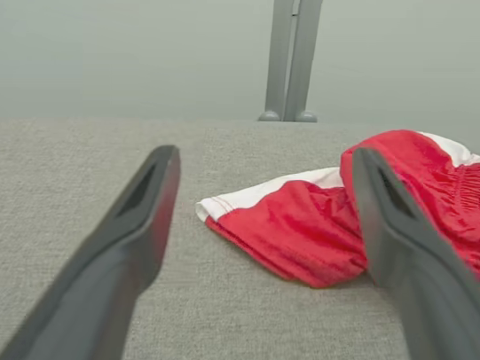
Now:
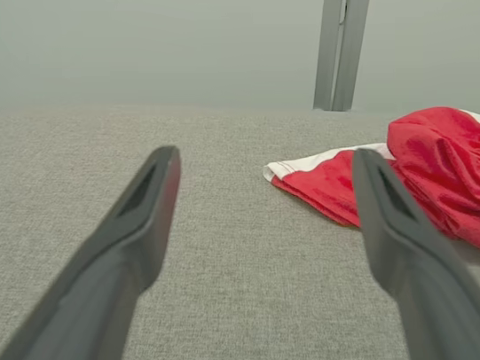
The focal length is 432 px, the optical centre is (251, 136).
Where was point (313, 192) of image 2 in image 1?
[253, 239]
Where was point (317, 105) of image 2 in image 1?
[267, 111]
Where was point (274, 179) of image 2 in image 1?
[208, 220]
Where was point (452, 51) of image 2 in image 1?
[407, 52]
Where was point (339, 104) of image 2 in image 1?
[291, 113]
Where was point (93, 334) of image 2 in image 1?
on the gripper
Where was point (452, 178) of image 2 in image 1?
hidden
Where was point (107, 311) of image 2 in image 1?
on the gripper
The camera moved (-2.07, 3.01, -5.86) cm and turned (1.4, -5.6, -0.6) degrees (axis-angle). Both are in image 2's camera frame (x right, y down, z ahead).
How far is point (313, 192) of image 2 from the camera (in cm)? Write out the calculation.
Same point in image 1: (253, 239)
Lens distortion: small
Without the rotation = (253, 239) rotated by (-1.4, 5.6, 0.6) degrees = (294, 251)
Disparity in y = 251 - 192 = 59 px
Pixels from centre = 251 - 136 = 115 px
Depth = (focal length · move down - pixels from centre · move ahead) / disparity = (432 · 3.01 - 115 · (-5.86)) / 59 = (1300.32 - (-673.9)) / 59 = 1974.22 / 59 = 33.5 cm
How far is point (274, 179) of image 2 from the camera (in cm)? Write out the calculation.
Same point in image 1: (208, 220)
Lens distortion: small
Without the rotation = (208, 220) rotated by (-1.4, 5.6, 0.6) degrees = (249, 230)
Disparity in y = 230 - 179 = 51 px
Pixels from centre = 230 - 136 = 94 px
Depth = (focal length · move down - pixels from centre · move ahead) / disparity = (432 · 3.01 - 94 · (-5.86)) / 51 = (1300.32 - (-550.84)) / 51 = 1851.16 / 51 = 36.3 cm
